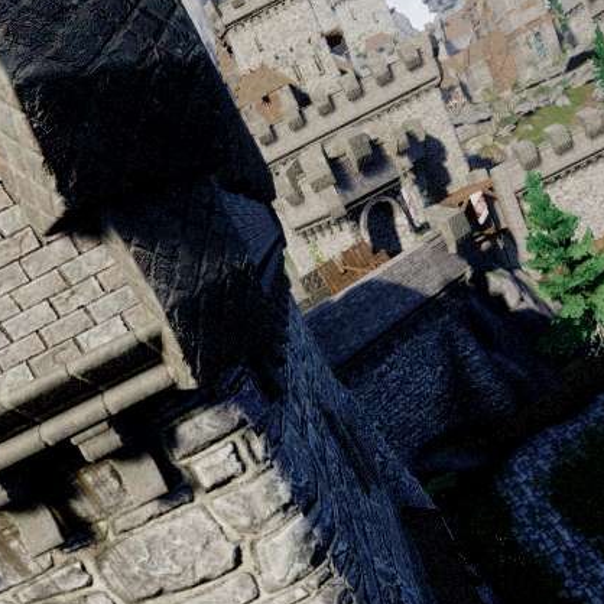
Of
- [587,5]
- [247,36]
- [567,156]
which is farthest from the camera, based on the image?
[587,5]

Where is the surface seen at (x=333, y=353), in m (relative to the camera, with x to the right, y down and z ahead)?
(1.44, 2.34, 20.43)

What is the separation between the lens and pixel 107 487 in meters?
4.04

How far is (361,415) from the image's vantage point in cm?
1356

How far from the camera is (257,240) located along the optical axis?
627 centimetres

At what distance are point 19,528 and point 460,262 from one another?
23.7m

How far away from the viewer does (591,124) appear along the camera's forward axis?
38245 mm

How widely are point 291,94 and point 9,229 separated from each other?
182 ft

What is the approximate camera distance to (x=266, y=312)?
383 cm

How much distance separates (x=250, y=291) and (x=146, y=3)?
1.96m

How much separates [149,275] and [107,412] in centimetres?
115

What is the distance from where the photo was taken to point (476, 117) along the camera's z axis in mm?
74754

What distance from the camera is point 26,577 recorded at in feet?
13.7

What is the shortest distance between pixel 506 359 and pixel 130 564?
938 inches

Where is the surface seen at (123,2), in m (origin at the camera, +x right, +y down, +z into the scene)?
(-1.06, -1.80, 3.01)

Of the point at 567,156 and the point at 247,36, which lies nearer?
the point at 567,156

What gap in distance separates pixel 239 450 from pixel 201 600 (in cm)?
159

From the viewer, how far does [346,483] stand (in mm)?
6664

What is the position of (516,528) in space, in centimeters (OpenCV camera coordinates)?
(858, 904, 1734)

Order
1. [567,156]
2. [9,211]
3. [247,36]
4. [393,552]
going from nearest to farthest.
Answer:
[9,211] → [393,552] → [567,156] → [247,36]

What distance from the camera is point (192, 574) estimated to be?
4219 millimetres

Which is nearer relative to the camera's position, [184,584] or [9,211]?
[9,211]

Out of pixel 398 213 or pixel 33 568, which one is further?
pixel 398 213
